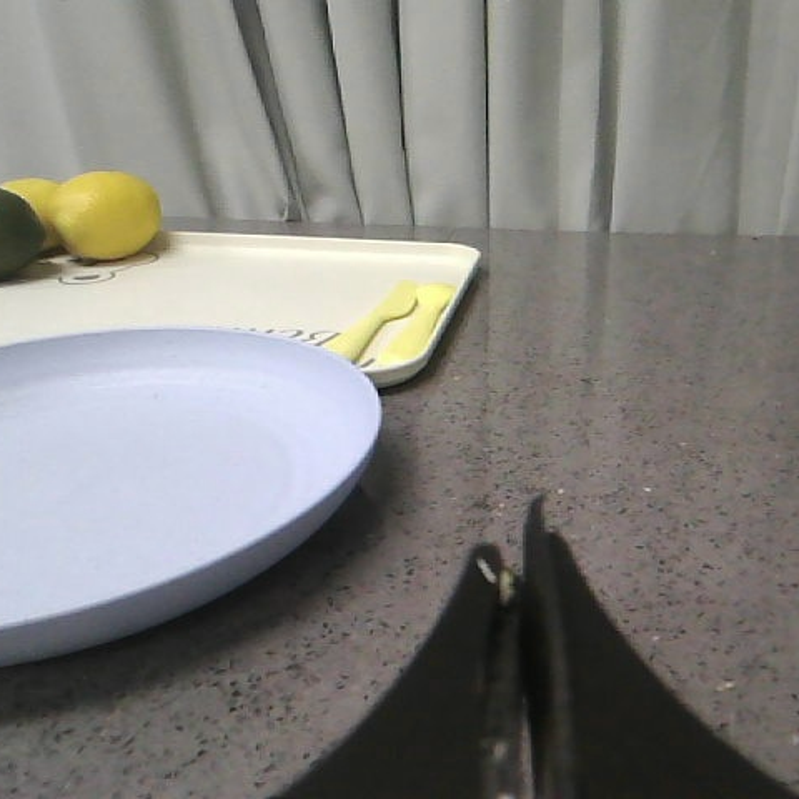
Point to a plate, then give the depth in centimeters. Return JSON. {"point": [133, 466], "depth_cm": 33.2}
